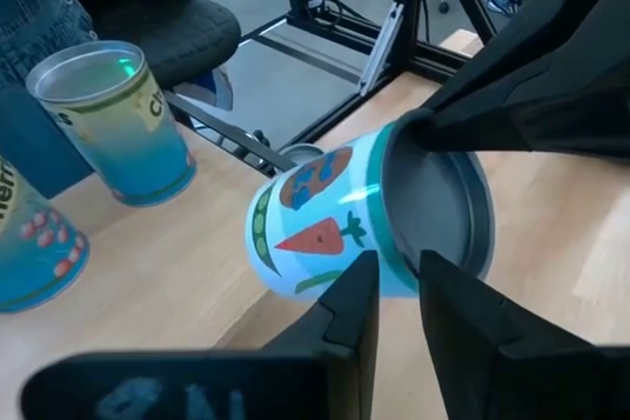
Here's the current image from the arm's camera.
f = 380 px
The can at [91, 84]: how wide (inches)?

2.6 in.

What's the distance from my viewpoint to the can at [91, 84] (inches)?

9.5 in.

